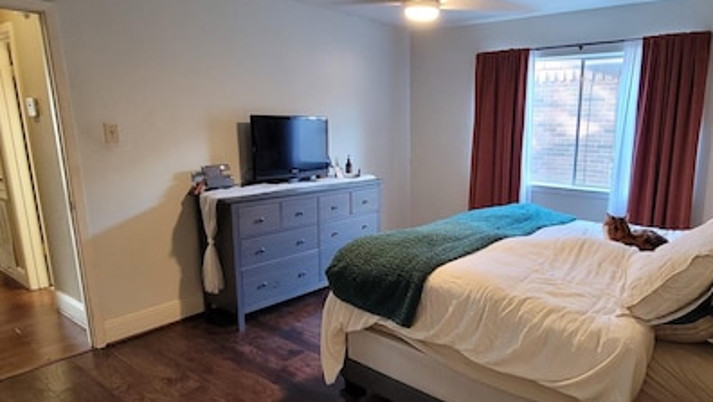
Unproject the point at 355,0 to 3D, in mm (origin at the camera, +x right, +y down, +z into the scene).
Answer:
(31, -1613, 3712)

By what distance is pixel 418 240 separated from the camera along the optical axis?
91.1 inches

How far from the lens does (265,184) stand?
3.64 metres

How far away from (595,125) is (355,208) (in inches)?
87.2

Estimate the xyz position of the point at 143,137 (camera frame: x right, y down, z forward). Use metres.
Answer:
(-1.37, -0.41, 3.20)

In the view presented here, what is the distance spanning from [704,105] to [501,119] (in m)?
1.62

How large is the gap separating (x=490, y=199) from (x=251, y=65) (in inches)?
96.0

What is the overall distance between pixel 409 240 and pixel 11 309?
3.30m

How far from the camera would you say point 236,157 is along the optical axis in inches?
144

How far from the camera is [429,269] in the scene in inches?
77.3

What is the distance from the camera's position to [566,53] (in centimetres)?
369

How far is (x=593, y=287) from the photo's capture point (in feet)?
5.81

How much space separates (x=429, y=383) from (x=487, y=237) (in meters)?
0.86

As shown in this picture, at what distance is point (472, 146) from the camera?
4.37 meters

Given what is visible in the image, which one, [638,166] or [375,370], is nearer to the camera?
[375,370]

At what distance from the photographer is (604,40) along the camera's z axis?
347 cm

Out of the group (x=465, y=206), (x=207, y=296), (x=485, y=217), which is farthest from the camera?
(x=465, y=206)

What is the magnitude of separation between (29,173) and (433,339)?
3660 mm

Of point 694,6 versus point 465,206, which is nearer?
point 694,6

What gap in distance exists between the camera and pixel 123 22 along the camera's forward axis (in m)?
3.05

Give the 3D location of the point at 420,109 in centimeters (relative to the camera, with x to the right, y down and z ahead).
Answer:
(73, -99, 483)

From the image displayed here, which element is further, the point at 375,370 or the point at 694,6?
the point at 694,6

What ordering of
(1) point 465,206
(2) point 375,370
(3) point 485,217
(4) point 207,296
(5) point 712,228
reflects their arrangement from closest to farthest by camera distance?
(5) point 712,228 → (2) point 375,370 → (3) point 485,217 → (4) point 207,296 → (1) point 465,206
